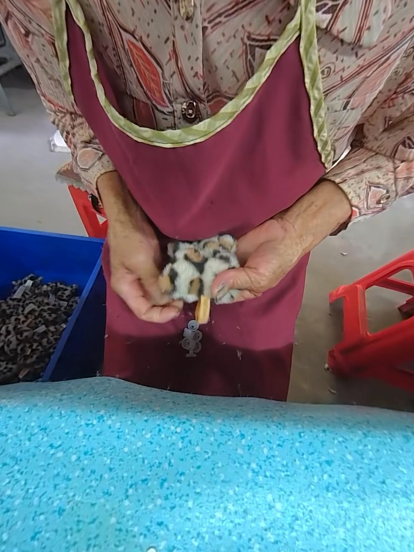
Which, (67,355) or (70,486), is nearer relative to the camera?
(70,486)

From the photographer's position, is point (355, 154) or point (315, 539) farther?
point (355, 154)

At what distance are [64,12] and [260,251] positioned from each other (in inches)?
8.74

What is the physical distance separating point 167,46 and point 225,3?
0.039 metres

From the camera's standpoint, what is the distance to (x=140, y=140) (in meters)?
0.127

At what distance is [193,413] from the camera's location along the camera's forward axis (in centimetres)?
12.7

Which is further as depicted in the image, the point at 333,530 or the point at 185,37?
the point at 185,37

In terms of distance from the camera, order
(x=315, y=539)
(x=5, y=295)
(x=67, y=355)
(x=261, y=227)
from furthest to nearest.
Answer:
(x=5, y=295), (x=67, y=355), (x=261, y=227), (x=315, y=539)

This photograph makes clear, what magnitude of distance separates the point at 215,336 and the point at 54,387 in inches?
7.11

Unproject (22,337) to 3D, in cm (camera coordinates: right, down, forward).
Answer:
(-64.1, 21.4, 74.8)

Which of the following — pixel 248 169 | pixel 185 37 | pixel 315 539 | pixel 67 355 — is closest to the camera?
pixel 315 539

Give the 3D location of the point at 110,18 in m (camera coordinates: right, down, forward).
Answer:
(-0.059, -0.158, 0.132)

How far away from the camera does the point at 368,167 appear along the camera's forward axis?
0.757 ft

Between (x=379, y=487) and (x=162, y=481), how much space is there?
0.359 ft

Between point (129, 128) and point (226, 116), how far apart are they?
0.056 meters

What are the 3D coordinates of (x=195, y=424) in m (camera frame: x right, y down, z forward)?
(-0.006, 0.084, 0.122)

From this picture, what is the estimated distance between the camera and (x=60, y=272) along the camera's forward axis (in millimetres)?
975

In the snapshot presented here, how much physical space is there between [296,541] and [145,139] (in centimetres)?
21.7

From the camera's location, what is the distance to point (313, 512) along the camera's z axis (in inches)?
4.09

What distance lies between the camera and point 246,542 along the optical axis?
0.321 feet

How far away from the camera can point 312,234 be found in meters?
0.228

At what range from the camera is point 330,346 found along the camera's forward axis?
891mm

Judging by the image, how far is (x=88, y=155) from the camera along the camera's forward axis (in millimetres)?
268
